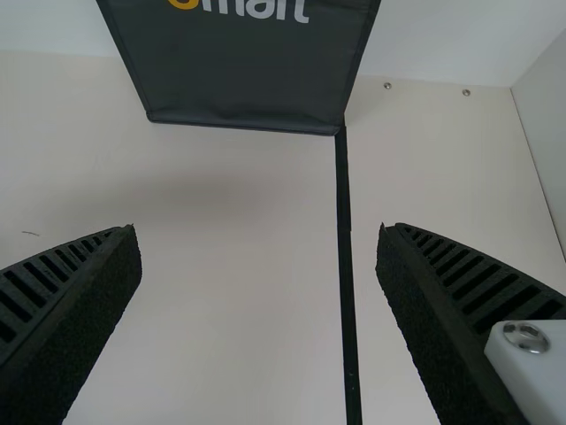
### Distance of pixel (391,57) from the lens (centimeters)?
56.8 cm

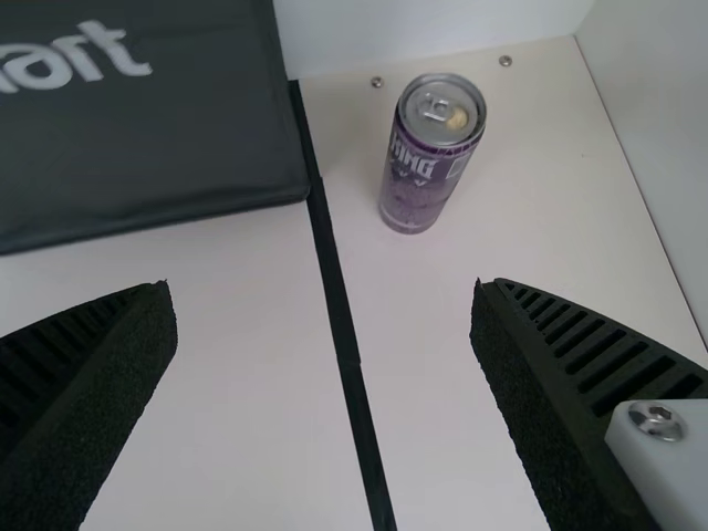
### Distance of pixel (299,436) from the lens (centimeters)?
35.3 cm

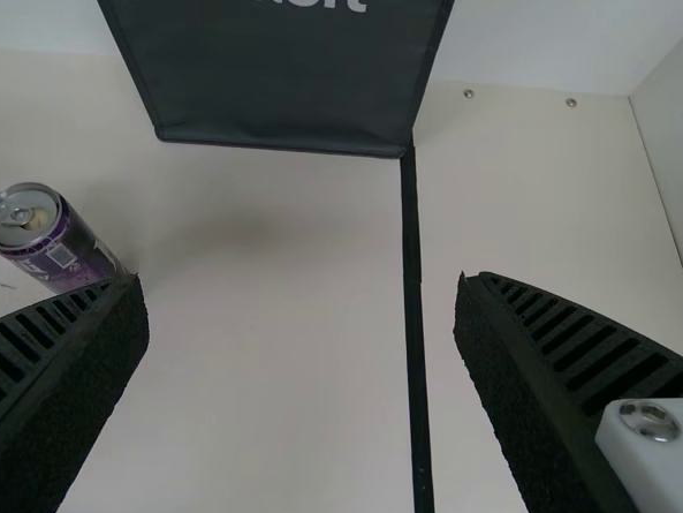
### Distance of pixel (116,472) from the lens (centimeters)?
37.5 cm

